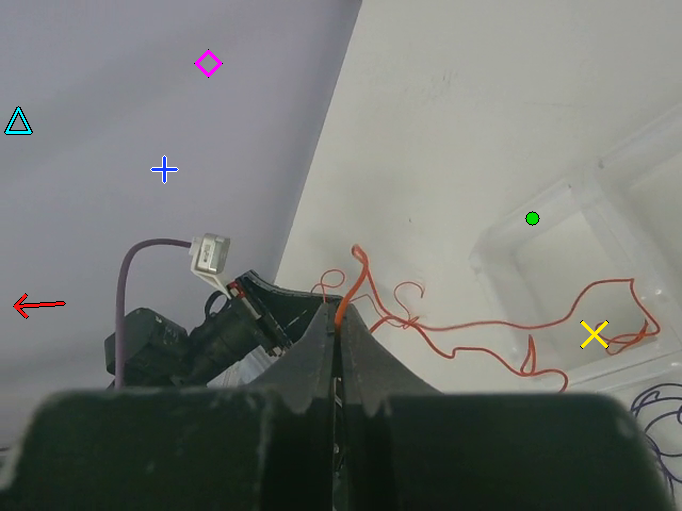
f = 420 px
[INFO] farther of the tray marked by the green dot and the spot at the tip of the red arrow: The spot at the tip of the red arrow
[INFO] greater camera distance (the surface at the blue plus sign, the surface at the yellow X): The surface at the blue plus sign
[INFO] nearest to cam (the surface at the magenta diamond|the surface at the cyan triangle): The surface at the cyan triangle
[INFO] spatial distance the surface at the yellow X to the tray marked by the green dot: 125 mm
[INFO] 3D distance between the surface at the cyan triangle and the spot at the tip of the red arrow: 289 mm
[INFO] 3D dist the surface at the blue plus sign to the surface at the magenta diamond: 197 mm
